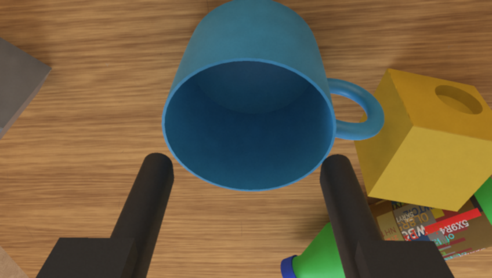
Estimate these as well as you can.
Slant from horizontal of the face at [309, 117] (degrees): 88°
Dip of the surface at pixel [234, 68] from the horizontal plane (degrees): 0°
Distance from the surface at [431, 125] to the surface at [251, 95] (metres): 0.121m
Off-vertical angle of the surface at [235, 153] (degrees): 1°
